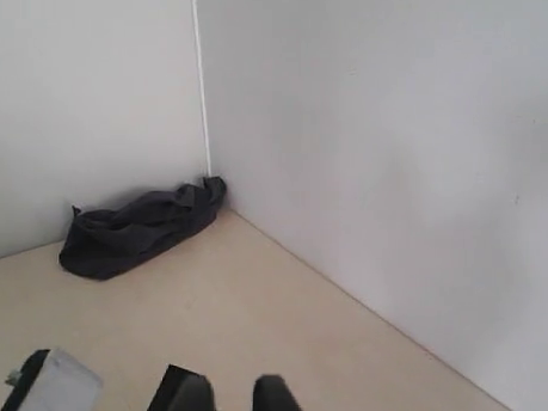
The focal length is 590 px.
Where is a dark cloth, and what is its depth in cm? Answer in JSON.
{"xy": [142, 226], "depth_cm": 76.6}
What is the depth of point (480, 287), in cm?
46.9
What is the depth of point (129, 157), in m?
0.826
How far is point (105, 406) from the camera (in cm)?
53.3
